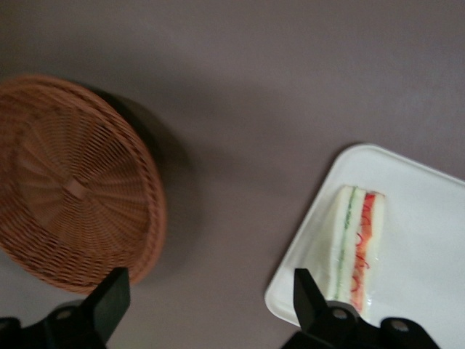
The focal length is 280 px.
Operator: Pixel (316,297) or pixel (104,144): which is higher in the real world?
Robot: pixel (316,297)
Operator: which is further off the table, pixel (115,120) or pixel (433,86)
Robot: pixel (115,120)
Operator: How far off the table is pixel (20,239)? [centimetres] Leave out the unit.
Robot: 3.6
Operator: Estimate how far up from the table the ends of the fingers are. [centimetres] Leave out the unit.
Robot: 19.8
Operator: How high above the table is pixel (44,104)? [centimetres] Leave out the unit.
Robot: 2.3
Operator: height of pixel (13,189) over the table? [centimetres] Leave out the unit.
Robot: 1.8
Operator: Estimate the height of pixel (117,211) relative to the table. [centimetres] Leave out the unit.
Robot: 1.6
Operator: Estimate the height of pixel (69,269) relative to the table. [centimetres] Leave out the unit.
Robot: 3.5
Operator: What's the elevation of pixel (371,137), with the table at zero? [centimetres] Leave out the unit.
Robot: 0.0
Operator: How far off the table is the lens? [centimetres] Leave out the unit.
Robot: 33.2
